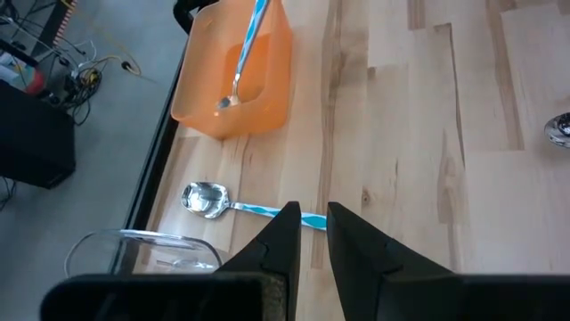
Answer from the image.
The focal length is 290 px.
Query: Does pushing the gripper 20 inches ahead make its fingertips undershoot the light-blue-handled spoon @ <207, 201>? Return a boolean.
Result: False
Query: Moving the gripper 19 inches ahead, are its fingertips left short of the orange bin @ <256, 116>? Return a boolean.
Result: False
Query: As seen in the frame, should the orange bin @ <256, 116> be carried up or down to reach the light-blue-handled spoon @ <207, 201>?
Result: Down
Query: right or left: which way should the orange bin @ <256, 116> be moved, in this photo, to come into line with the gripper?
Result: Right
